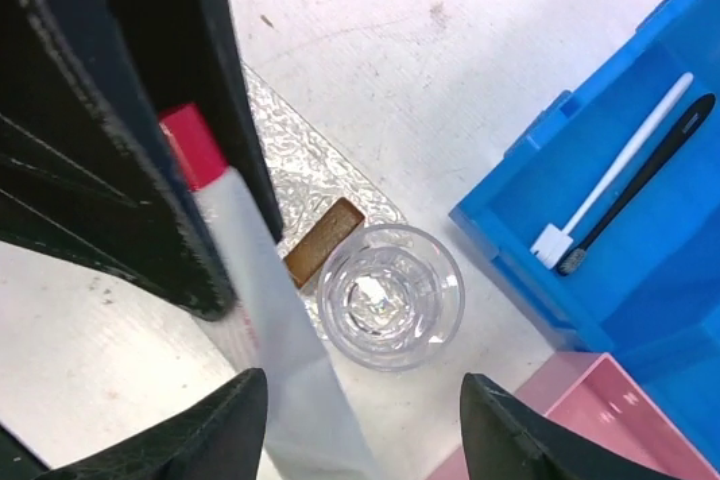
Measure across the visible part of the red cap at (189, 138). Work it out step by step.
Physical size ≈ 1.9 cm
Endpoints: (175, 110), (211, 182)
Apparent size = √((211 − 175)² + (182 − 110)²) = 80 px
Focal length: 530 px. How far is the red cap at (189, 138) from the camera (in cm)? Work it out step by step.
Distance from the camera = focal length × physical size / apparent size = 530 × 1.9 / 80 = 12.6 cm
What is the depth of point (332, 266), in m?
0.306
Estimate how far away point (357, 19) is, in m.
0.394
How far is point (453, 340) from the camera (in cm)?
39.4
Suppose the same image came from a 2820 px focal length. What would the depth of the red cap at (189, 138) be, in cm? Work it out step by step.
Distance from the camera = focal length × physical size / apparent size = 2820 × 1.9 / 80 = 67.0 cm
